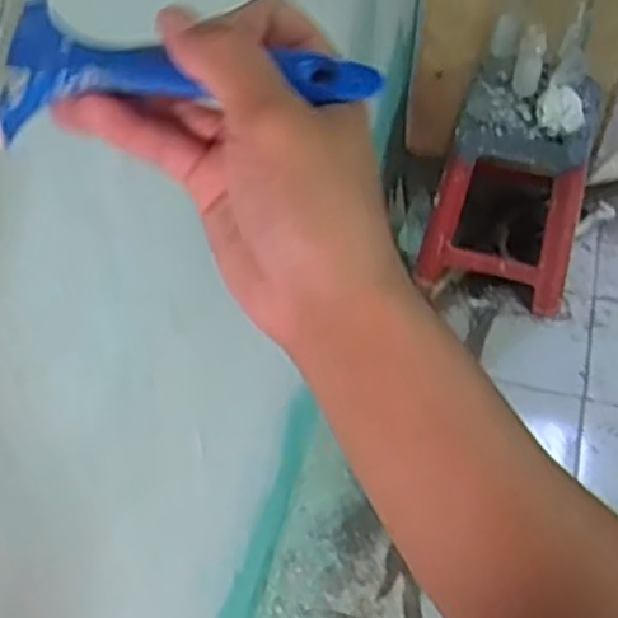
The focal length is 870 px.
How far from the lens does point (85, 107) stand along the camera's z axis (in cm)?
33.0

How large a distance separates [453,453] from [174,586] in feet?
2.29

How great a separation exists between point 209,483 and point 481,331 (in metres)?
1.18

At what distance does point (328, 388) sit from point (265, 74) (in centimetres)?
11.7

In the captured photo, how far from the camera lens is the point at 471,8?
6.145 feet

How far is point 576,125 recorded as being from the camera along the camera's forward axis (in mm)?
1689

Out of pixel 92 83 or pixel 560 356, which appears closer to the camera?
pixel 92 83

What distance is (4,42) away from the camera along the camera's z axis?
1.093ft

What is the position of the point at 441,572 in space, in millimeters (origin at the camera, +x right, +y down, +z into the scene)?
(55, 109, 347)

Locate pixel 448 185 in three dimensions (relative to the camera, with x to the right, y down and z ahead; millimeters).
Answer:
(298, -258, 1868)

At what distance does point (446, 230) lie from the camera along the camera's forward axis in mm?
1948

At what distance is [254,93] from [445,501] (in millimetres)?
169

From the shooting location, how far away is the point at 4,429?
0.51 m

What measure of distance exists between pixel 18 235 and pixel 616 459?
1.54 metres

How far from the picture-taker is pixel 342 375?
330 millimetres

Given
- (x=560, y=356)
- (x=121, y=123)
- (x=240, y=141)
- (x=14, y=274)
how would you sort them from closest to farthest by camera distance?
1. (x=240, y=141)
2. (x=121, y=123)
3. (x=14, y=274)
4. (x=560, y=356)

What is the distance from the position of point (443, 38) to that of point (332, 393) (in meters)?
1.78

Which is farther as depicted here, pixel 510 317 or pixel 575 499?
pixel 510 317

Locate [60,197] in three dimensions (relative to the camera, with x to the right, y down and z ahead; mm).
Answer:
(-148, -65, 540)

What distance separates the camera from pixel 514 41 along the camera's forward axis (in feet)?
5.77

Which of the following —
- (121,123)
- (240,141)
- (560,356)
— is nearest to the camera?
(240,141)

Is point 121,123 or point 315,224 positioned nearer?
point 315,224

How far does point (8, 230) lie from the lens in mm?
485
